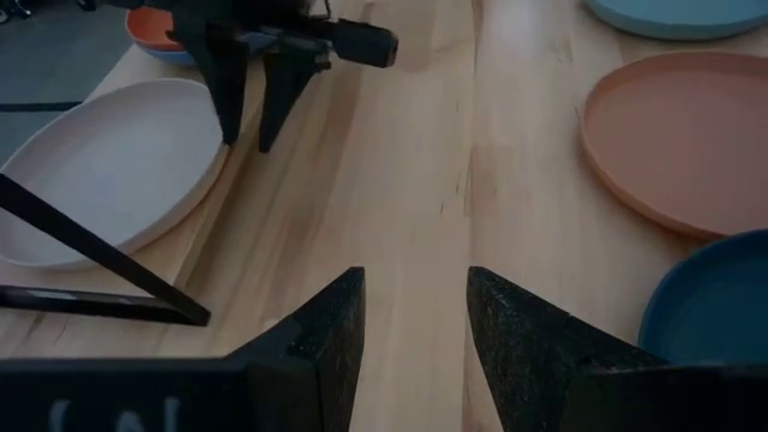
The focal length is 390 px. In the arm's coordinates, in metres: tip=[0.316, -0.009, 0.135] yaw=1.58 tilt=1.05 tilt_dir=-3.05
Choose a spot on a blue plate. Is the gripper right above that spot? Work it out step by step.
Blue plate: pixel (705, 319)
Spot straight below the gripper: (441, 409)
Offset right in the image: about 0.149 m
Offset up in the image: about 0.038 m
Image right, in the arm's axes = (cos(yaw), sin(yaw)) = (cos(1.58), sin(1.58)) = (-0.009, 1.000)
Image up, in the arm's axes = (-sin(yaw), cos(yaw)) = (-1.000, -0.009)
Move = offset right * image right + offset up * image up = 0.149 * (-0.009, 1.000) + 0.038 * (-1.000, -0.009) = (-0.039, 0.149) m
Goal = tip + move = (0.316, -0.009) + (-0.039, 0.149) = (0.277, 0.140) m
Distance to move = sqrt((-0.039)^2 + 0.149^2) = 0.154 m
Lined up (within 0.02 m)? 0.154 >= 0.02, so no
